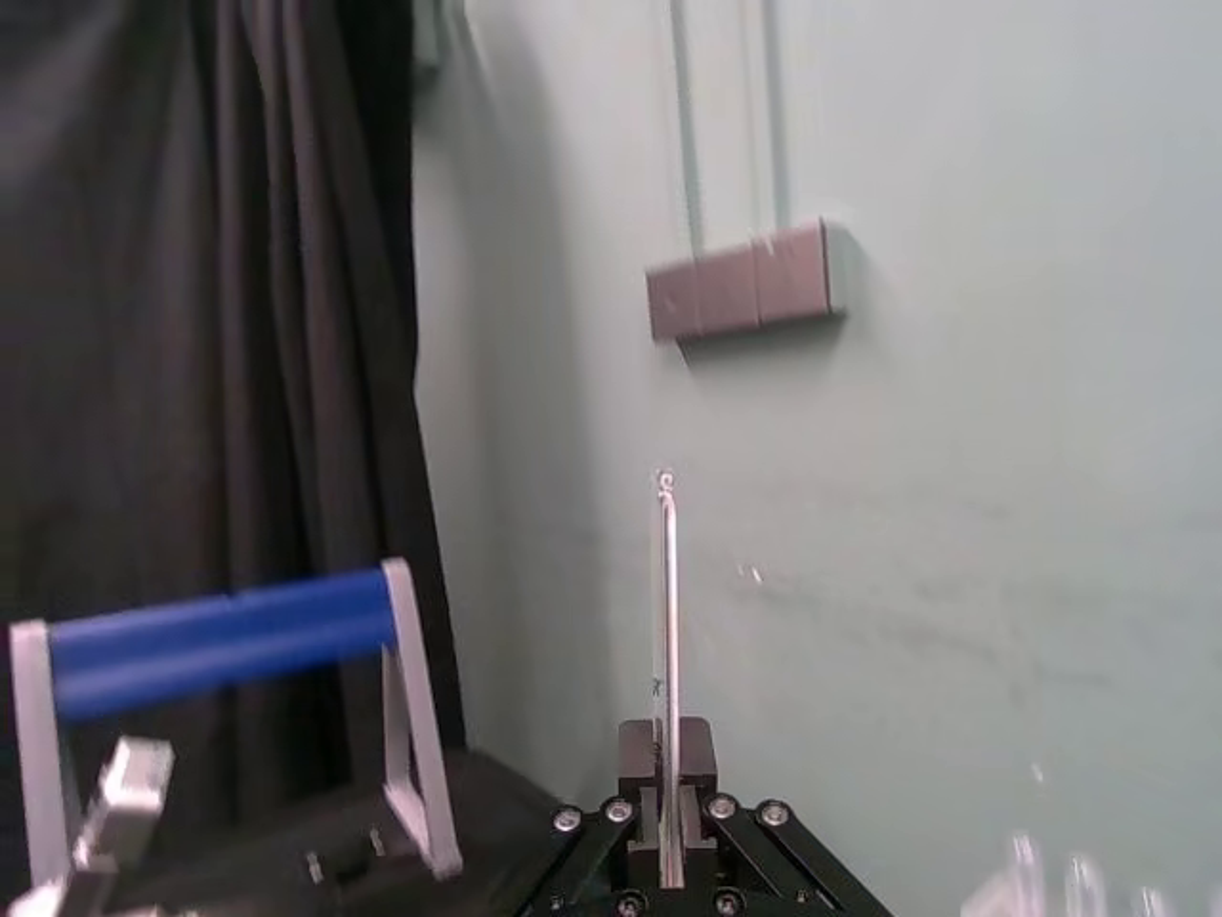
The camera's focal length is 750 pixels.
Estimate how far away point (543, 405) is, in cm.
122.4
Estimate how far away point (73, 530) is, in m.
1.150
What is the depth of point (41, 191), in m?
1.114
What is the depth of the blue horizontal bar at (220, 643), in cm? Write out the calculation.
True size ≈ 7.2 cm
Edges: (213, 599), (228, 684)
Size in pixels = √((228 - 213)² + (684 - 599)²) = 86 px
Distance from the camera = focal length × true size / size in pixels = 750 × 7.2 / 86 = 62.8 cm
